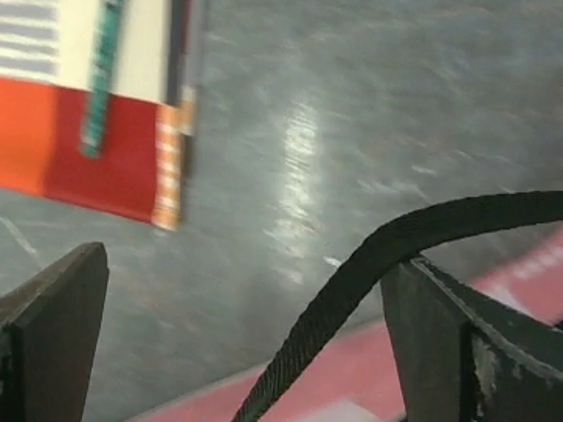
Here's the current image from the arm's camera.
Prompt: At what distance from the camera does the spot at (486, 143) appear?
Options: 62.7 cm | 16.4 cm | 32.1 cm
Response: 32.1 cm

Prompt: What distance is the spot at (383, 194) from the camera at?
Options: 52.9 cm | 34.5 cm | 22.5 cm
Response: 34.5 cm

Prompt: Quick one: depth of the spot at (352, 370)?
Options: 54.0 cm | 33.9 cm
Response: 33.9 cm

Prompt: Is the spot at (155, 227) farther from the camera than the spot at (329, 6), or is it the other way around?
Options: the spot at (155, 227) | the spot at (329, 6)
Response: the spot at (155, 227)

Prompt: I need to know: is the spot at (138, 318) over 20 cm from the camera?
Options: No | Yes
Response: Yes

